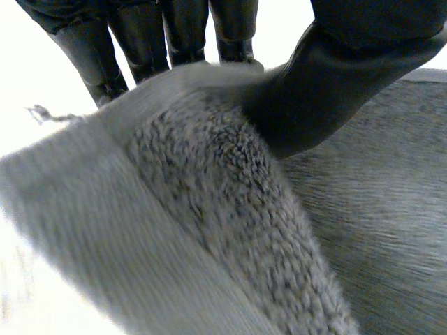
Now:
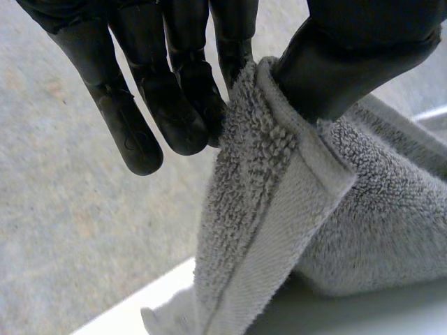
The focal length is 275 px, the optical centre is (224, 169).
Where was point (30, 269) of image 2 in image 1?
out of view
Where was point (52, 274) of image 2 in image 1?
out of view
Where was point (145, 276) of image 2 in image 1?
out of view
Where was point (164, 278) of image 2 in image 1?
out of view
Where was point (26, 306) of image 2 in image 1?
out of view
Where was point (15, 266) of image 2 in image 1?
out of view
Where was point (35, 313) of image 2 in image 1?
out of view
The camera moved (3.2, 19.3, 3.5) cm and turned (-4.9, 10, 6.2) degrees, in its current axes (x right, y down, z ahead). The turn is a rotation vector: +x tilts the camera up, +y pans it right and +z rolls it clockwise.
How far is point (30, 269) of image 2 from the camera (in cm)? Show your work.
Same point in image 1: out of view, so can't triangulate
Depth by eye ~ 45.1 cm
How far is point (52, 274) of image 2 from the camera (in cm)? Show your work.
Same point in image 1: out of view, so can't triangulate
Depth by eye ~ 46.1 cm
